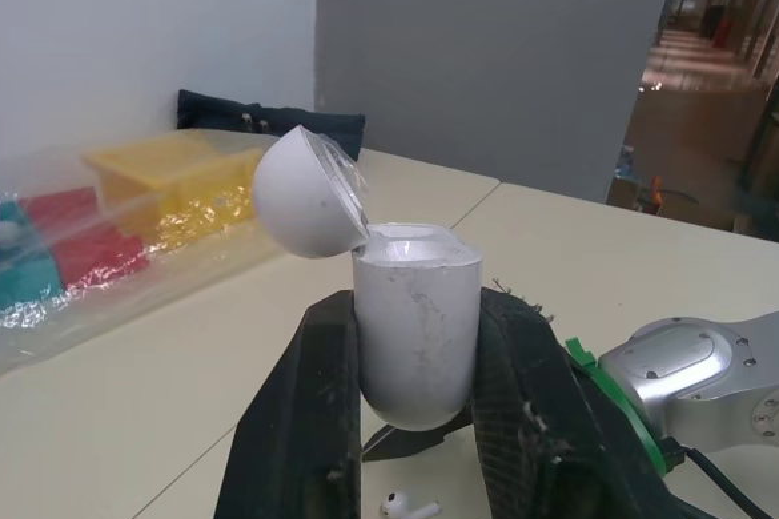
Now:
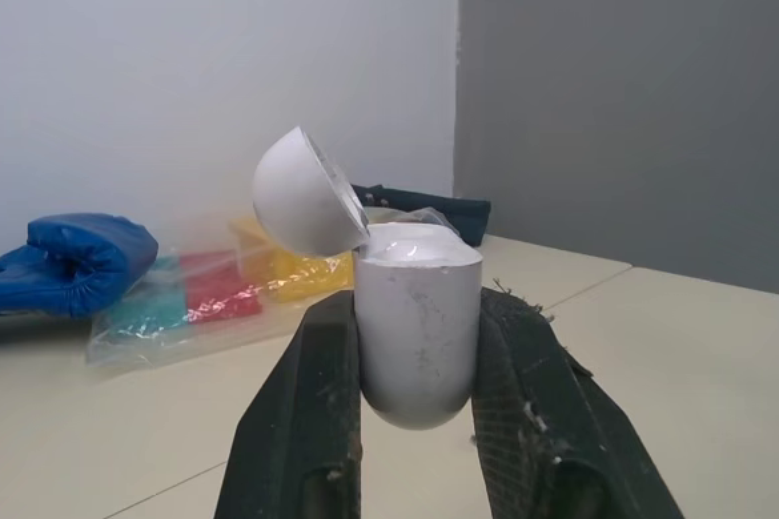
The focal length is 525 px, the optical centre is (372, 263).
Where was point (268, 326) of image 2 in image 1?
[165, 286]
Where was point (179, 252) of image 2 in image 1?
[21, 197]
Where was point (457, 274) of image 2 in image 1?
moved
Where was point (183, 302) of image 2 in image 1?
[58, 276]
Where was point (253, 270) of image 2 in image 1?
[134, 222]
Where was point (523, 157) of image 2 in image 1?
[393, 66]
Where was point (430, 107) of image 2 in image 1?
[293, 3]
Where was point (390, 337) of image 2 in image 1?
moved
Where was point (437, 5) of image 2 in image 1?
out of view
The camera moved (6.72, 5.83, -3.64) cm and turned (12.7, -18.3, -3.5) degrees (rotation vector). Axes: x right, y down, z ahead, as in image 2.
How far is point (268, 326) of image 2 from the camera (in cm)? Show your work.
Match in image 1: (165, 286)
Lens distortion: small
Corrected for the turn = (165, 286) rotated by (-12.7, 18.3, 3.5) degrees = (335, 393)
Shift in x = 335 − 268 = 67 px
Pixels from centre = 335 − 372 = -37 px
Depth = (focal length × move right − pixels from centre × move ahead) / shift = (525 × 6.72 − (-37) × (-3.64)) / 67 = (3528 − 134.68) / 67 = 3393.32 / 67 = 50.6 cm
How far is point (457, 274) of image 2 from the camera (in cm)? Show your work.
Match in image 1: it moved, so can't triangulate
Depth by eye ≈ 7.6 cm
